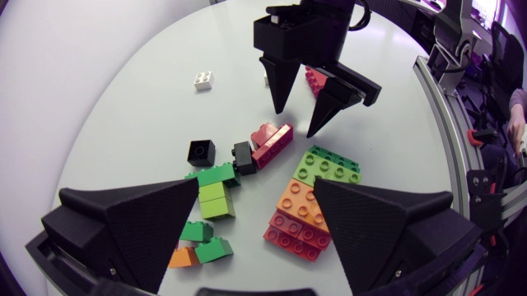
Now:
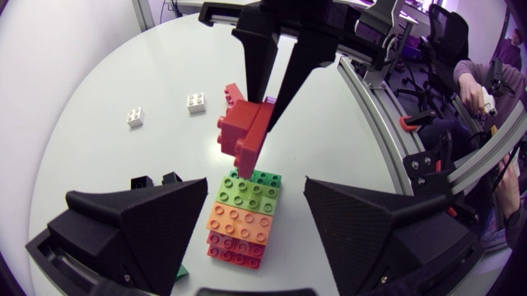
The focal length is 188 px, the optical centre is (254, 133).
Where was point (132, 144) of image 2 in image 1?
[197, 107]
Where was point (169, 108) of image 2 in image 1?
[242, 77]
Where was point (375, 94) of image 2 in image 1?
[448, 100]
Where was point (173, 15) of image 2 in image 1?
out of view
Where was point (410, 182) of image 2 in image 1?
[469, 197]
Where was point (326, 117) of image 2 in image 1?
[402, 113]
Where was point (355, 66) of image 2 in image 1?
[431, 67]
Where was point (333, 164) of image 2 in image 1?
[405, 163]
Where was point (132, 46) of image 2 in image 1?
[202, 16]
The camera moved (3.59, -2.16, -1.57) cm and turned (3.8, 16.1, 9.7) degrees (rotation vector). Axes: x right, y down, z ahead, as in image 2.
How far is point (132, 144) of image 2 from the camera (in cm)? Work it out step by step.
In image 1: (197, 107)
Lens distortion: too large to triangulate
Depth by eye ≈ 29.5 cm
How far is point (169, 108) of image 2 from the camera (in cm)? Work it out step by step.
In image 1: (242, 77)
Lens distortion: too large to triangulate
Depth by eye ≈ 34.2 cm
